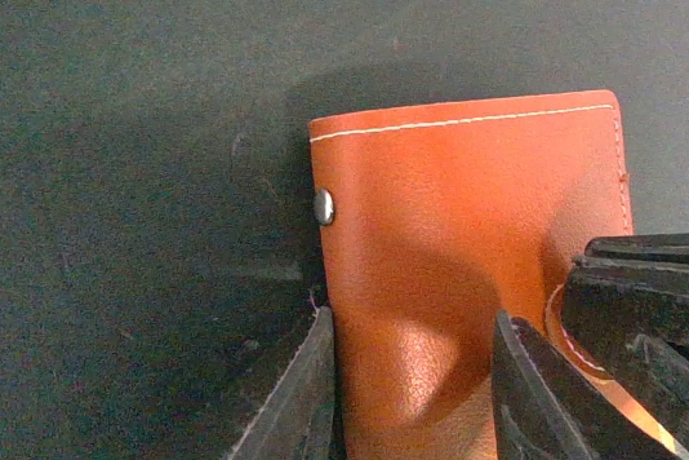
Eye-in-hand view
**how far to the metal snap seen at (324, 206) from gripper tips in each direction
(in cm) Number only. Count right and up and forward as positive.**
[-1.6, 2.7, 0.4]

